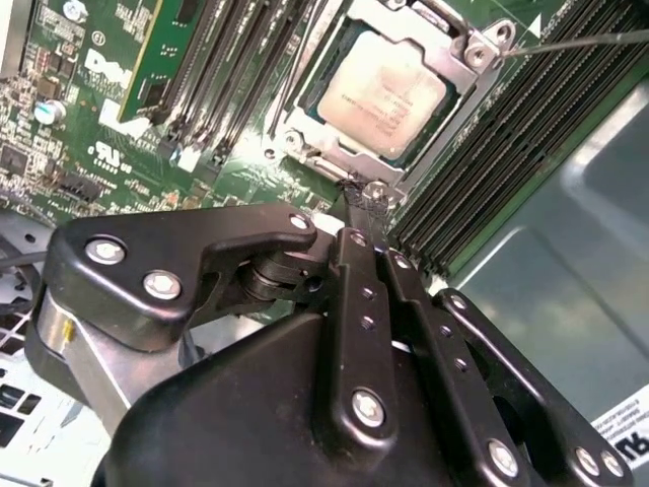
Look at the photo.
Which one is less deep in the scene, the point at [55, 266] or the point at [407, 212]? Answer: the point at [55, 266]
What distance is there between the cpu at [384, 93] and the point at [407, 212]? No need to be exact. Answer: ~6 cm
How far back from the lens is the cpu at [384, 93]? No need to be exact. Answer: ~16 cm
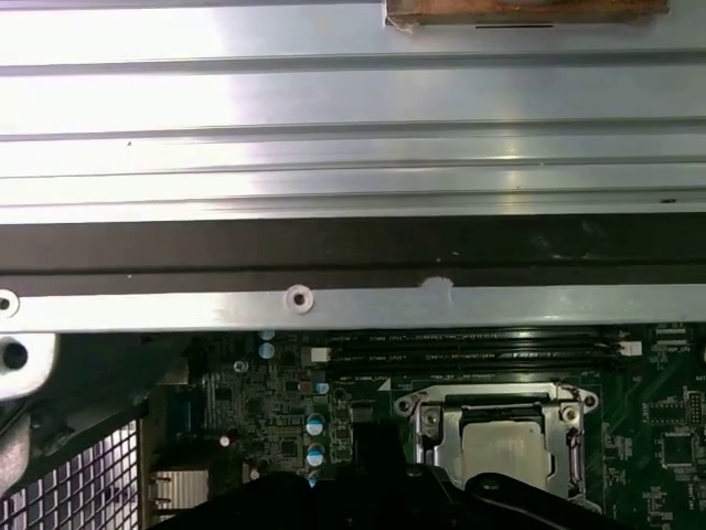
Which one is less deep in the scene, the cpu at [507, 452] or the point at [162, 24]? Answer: the cpu at [507, 452]
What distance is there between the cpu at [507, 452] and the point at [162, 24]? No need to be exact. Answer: ~30 cm
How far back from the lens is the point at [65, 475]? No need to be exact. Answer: ~14 cm
